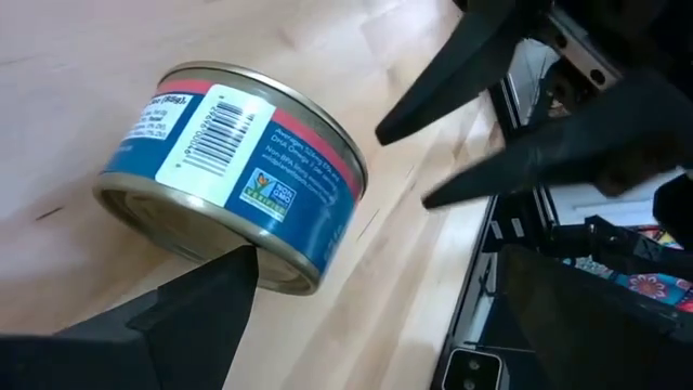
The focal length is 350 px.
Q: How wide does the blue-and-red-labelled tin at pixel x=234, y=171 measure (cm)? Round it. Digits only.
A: 7
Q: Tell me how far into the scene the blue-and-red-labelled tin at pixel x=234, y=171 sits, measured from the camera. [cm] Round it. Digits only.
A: 9
